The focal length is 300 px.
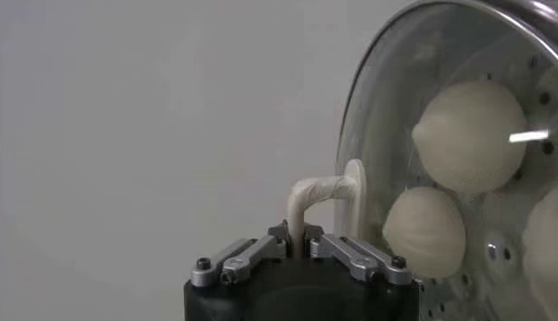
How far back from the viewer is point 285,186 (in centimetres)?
54.3

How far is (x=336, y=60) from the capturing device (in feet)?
1.946

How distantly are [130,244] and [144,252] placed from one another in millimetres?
27

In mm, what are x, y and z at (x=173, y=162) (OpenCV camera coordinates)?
(-187, 4, 521)

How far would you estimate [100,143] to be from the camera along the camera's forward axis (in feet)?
1.655

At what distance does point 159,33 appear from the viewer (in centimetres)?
56.8

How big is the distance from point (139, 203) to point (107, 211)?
0.174 ft

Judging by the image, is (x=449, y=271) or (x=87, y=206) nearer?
(x=449, y=271)

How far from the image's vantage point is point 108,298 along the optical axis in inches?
18.45

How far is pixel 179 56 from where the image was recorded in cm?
56.4

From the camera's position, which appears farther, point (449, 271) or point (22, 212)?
point (22, 212)

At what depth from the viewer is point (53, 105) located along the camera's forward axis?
0.502 m

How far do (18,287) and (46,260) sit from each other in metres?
0.053

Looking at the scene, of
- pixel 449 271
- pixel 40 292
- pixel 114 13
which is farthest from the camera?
pixel 114 13

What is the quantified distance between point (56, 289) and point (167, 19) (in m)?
0.514

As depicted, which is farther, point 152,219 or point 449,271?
point 152,219

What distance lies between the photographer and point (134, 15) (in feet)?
1.867

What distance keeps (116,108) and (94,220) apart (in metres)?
0.195

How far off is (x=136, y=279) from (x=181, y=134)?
0.840ft

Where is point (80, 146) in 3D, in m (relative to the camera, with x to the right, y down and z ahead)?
(-0.340, -0.024, 0.499)

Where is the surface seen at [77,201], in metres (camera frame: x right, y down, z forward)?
(-0.338, 0.068, 0.487)

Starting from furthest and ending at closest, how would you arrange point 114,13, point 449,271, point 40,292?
point 114,13, point 40,292, point 449,271

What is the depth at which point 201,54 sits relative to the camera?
1.869 feet
